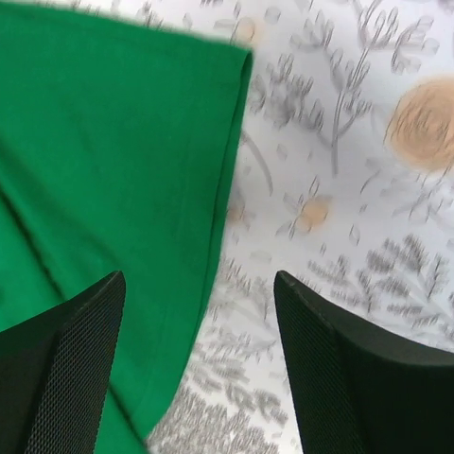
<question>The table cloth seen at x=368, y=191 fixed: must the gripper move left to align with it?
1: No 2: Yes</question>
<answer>1</answer>
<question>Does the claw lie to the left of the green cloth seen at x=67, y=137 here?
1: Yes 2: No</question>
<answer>2</answer>
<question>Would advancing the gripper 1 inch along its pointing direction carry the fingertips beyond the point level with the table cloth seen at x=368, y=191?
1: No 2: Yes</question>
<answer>1</answer>
